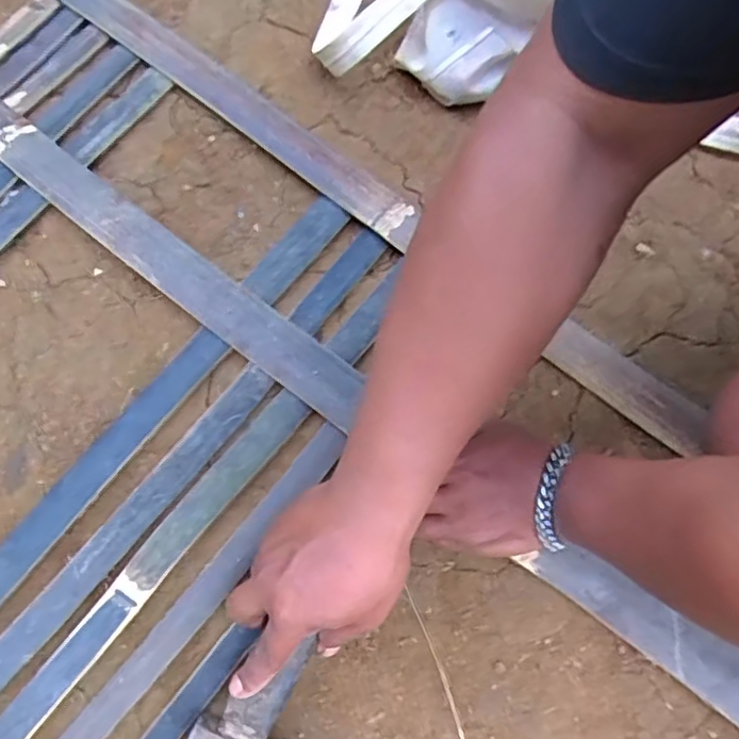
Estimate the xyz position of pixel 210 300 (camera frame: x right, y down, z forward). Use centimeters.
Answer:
(-13.6, -5.5, 52.6)

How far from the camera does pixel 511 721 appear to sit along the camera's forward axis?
482 mm

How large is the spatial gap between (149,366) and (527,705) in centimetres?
39.6

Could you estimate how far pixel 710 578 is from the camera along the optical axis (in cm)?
30.4

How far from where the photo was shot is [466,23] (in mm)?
623

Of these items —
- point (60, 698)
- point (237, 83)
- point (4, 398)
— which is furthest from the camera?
point (237, 83)

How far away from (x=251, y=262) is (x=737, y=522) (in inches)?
16.15

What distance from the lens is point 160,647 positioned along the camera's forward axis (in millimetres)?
436

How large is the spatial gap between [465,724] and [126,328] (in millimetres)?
413

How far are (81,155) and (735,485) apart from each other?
55.3 centimetres

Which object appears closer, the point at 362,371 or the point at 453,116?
the point at 362,371

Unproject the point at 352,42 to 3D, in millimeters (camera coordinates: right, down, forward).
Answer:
(-22, -288, 607)

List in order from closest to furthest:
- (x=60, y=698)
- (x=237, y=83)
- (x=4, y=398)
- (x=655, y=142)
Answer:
(x=655, y=142), (x=60, y=698), (x=4, y=398), (x=237, y=83)

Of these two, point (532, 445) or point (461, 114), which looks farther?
point (461, 114)

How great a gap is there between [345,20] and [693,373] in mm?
462

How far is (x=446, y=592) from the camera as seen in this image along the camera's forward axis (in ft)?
1.667

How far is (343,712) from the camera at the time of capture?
464mm

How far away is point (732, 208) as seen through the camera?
0.657 metres

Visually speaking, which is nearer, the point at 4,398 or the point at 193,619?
the point at 193,619

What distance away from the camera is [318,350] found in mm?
529

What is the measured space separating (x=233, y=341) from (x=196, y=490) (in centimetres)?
12.6

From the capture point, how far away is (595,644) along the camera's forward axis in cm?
50.4

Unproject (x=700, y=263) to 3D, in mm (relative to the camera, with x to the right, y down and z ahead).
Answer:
(276, -86, 629)
